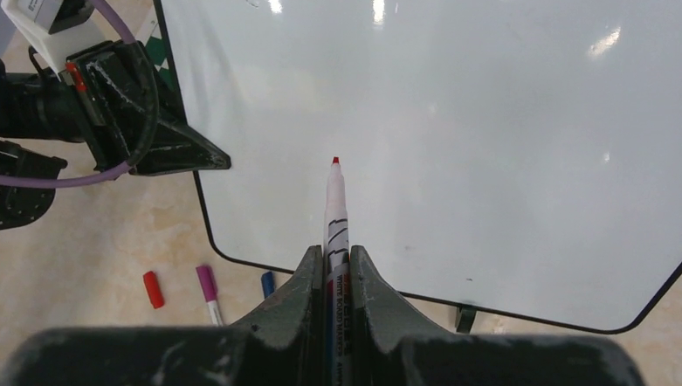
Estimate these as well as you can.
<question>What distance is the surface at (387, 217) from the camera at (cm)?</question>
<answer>32.9 cm</answer>
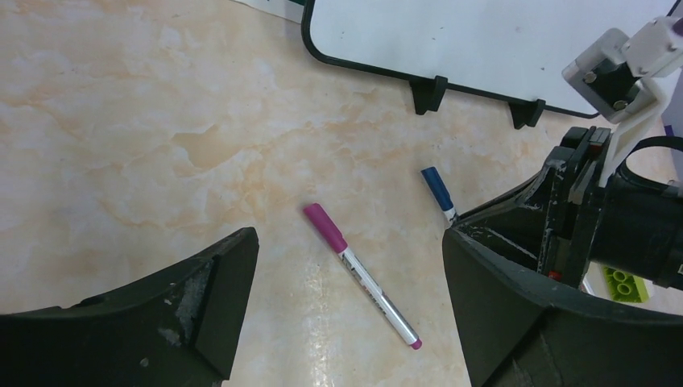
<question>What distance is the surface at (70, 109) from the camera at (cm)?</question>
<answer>20.0 cm</answer>
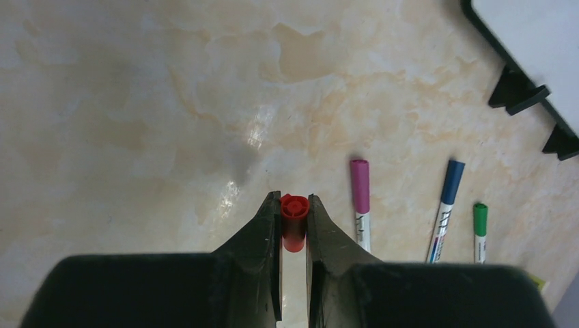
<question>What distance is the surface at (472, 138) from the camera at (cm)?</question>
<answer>26.5 cm</answer>
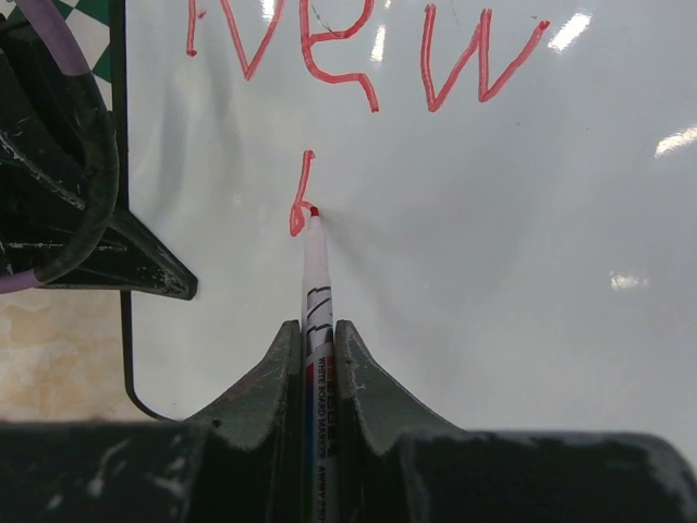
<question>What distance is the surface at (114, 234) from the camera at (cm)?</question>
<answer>19.5 cm</answer>
